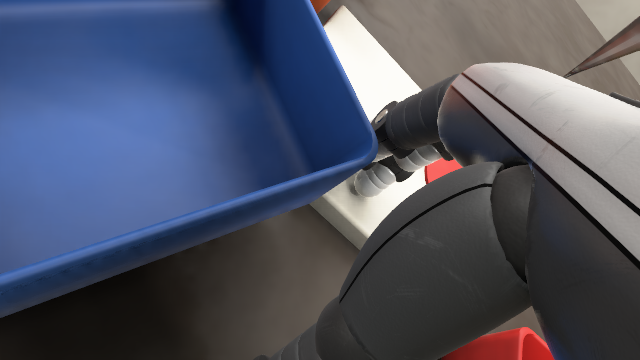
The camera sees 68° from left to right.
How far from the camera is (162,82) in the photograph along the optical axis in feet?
0.569

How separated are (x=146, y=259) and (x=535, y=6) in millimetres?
633

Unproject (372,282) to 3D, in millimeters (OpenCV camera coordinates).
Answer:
(10, 20, 93)

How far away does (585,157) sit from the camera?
0.071 meters

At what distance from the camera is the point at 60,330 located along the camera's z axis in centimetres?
13.7

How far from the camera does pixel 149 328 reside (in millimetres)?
152

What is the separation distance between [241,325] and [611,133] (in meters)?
0.139

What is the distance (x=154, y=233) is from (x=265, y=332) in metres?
0.083

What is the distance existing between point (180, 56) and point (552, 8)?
2.133 feet

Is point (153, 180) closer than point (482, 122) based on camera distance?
No

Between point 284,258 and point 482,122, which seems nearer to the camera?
point 482,122

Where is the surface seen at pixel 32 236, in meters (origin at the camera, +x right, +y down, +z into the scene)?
(-0.082, 0.016, 0.135)

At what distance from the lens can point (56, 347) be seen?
134 mm

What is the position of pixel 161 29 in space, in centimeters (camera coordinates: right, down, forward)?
(-6.1, -5.8, 18.1)

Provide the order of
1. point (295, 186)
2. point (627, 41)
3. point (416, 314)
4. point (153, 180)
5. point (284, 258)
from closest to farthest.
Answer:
point (416, 314), point (295, 186), point (153, 180), point (284, 258), point (627, 41)

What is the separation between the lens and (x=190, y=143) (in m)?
0.170

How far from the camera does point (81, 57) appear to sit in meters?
0.161

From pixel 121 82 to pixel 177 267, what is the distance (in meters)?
0.068

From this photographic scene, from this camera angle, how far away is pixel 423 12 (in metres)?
0.386

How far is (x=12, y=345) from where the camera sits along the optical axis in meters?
0.128

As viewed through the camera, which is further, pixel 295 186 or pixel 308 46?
pixel 308 46

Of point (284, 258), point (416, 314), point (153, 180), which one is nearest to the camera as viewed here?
point (416, 314)

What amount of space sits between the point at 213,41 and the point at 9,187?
0.093 metres
